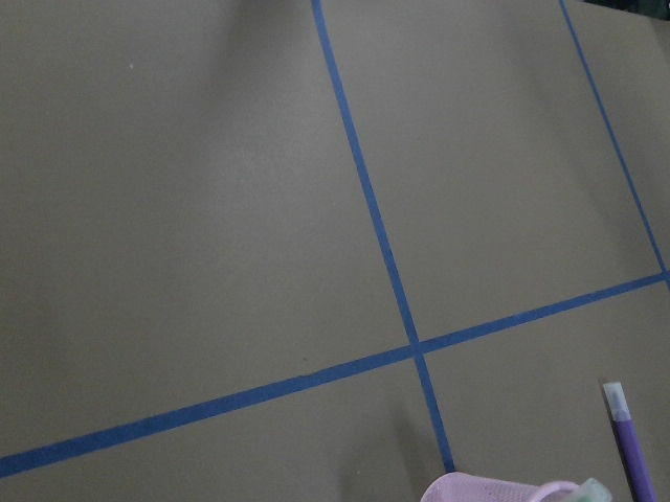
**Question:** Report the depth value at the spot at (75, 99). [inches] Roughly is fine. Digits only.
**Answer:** 13

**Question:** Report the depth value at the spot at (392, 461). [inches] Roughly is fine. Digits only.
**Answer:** 14

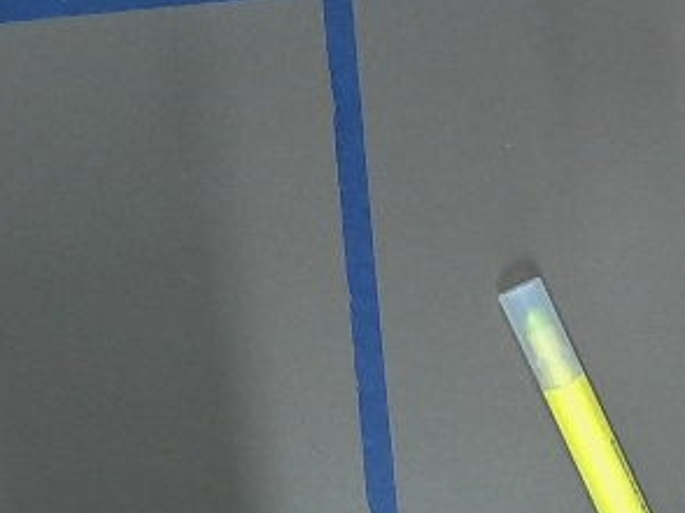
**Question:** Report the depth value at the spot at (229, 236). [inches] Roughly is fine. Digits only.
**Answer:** 15

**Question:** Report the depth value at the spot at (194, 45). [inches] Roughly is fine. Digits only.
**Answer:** 14

